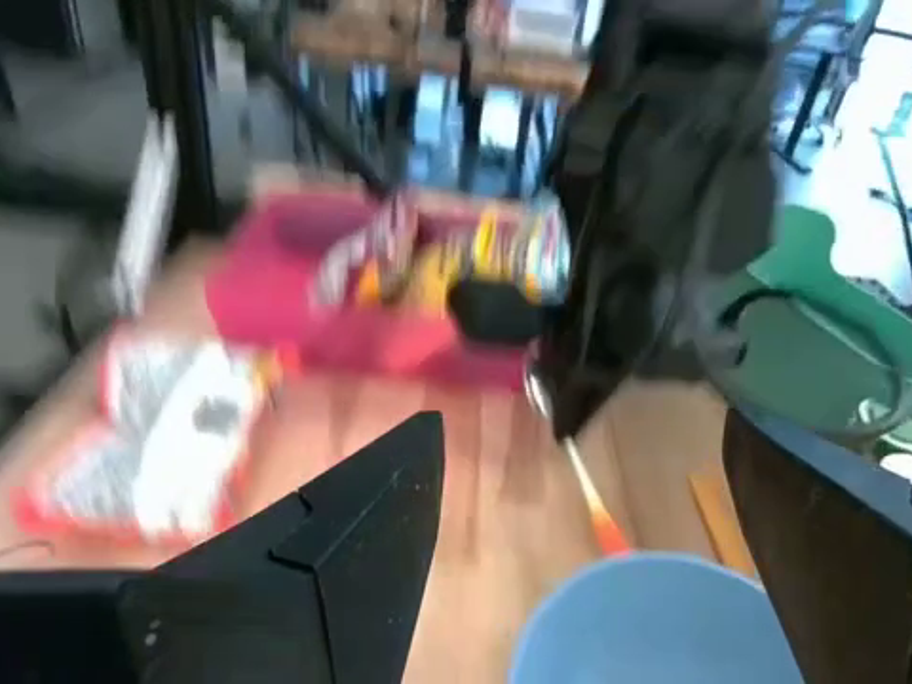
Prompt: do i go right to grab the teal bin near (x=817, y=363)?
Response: Yes

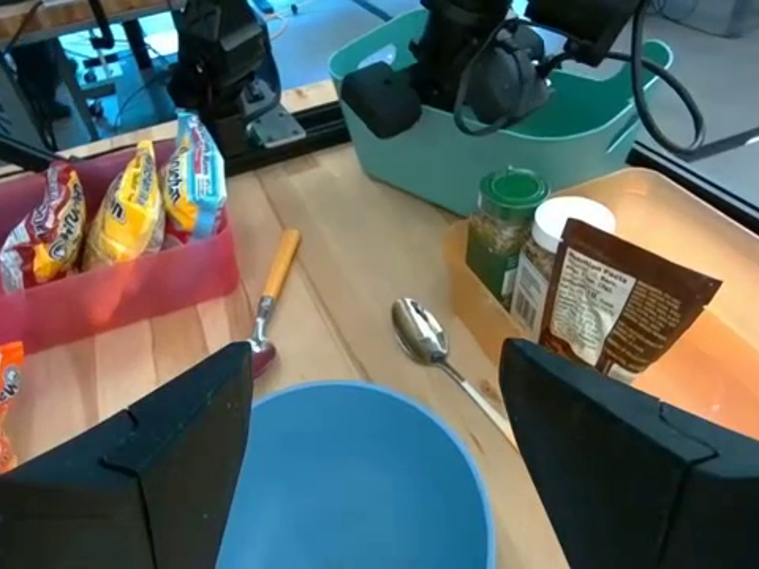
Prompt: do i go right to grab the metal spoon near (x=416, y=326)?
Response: Yes

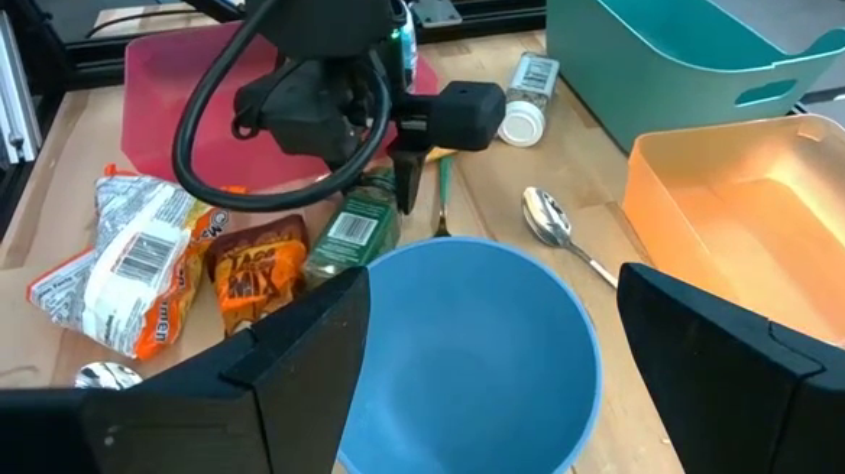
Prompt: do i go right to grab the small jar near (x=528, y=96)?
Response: Yes

